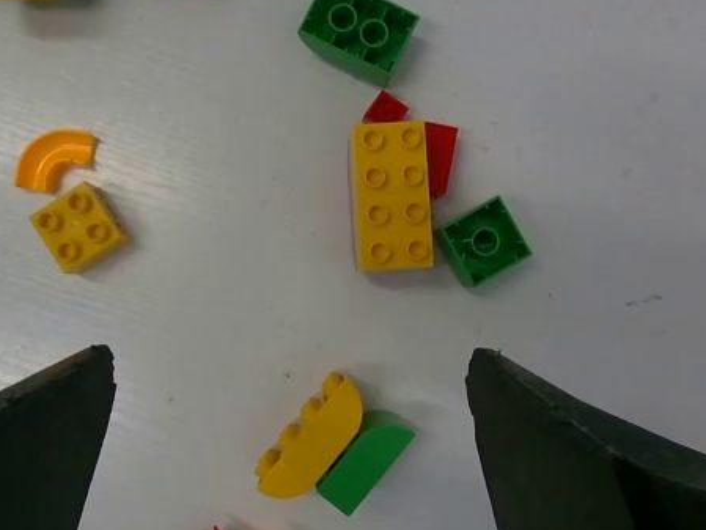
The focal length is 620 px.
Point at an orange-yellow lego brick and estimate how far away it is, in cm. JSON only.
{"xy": [389, 186], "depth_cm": 26.5}
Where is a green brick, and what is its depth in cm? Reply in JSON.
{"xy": [354, 29], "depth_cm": 28.6}
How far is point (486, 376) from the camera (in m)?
0.132
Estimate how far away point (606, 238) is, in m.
0.305
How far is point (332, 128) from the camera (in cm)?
30.4
